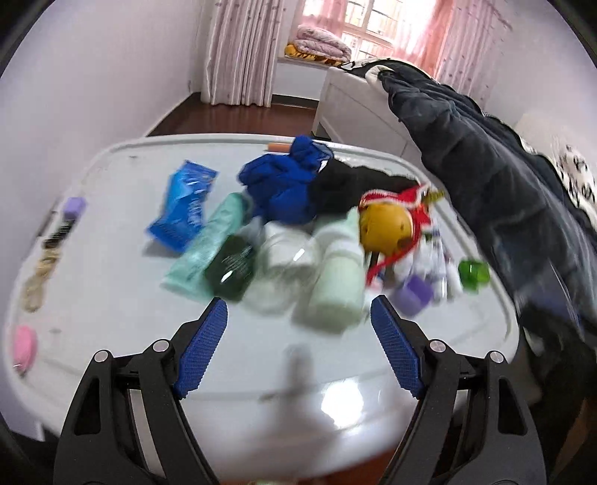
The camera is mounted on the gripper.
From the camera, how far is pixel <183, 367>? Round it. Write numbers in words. Six centimetres
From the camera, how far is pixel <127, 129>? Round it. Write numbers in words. Sixty-nine centimetres
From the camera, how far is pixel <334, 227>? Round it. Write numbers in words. Twenty centimetres
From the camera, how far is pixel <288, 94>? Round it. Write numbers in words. One hundred sixty-nine centimetres
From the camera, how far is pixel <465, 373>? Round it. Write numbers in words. Six centimetres
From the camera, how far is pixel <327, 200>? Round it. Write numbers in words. Nineteen centimetres
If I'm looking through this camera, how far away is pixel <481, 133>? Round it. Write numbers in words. Thirty-two centimetres
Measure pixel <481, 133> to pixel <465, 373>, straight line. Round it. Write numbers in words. Fifty centimetres
